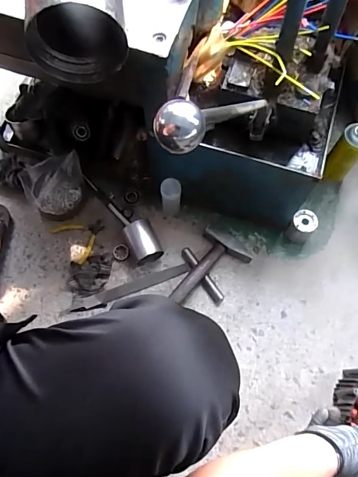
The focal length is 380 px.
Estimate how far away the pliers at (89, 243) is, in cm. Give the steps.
Opposite edges: (51, 230), (102, 230)
True size across the line of sight ≈ 12.0 cm
Size in the image = 102 − 51 = 51 px
Distance from the camera = focal length × true size ÷ size in the image = 380 × 12.0 ÷ 51 = 89.4 cm
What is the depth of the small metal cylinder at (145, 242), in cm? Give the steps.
Opposite edges: (133, 221), (151, 262)
True size across the line of sight ≈ 10.1 cm
Size in the image = √((151 − 133)² + (262 − 221)²) = 45 px
Distance from the camera = focal length × true size ÷ size in the image = 380 × 10.1 ÷ 45 = 85.3 cm
